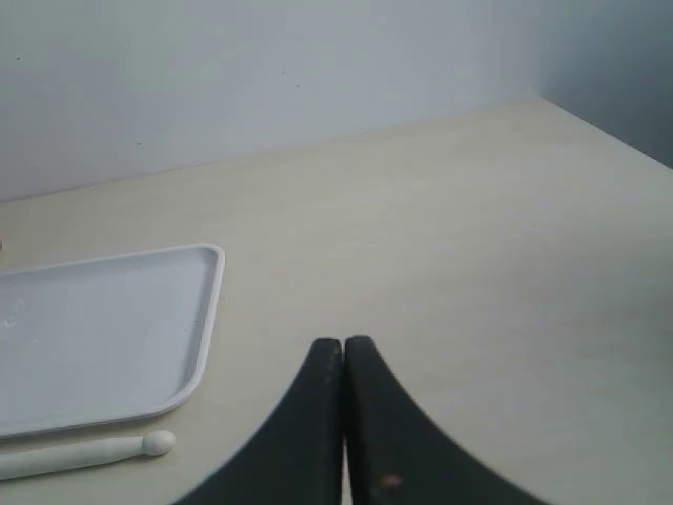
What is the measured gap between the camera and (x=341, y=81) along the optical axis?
64.9cm

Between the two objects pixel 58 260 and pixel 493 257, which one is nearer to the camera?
pixel 493 257

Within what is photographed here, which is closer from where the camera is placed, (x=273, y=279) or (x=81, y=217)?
(x=273, y=279)

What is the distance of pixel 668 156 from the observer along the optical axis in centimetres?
80.5

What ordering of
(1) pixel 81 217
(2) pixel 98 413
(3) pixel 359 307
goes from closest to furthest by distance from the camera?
(2) pixel 98 413, (3) pixel 359 307, (1) pixel 81 217

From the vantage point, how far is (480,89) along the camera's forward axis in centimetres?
68.8

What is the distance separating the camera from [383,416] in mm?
83

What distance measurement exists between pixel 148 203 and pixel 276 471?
578 millimetres

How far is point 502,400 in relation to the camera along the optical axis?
1.045ft

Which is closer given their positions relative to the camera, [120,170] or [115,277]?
[115,277]

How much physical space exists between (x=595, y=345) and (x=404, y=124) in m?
0.429

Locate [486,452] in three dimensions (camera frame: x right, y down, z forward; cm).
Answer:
(8.5, 12.2, 29.1)

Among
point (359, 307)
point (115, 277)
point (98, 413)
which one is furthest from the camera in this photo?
point (115, 277)

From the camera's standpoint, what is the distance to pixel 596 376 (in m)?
0.324

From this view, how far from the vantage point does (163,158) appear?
26.36 inches

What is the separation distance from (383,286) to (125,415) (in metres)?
0.209

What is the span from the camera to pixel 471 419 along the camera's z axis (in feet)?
1.018

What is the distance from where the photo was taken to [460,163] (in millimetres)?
590

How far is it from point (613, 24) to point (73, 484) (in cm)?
74.6

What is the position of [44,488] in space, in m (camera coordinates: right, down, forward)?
(-0.172, 0.151, 0.309)

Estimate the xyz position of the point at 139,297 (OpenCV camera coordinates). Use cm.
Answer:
(-16.8, 5.5, 45.0)

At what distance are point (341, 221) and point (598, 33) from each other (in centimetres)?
43.6

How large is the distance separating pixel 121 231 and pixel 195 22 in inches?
9.69
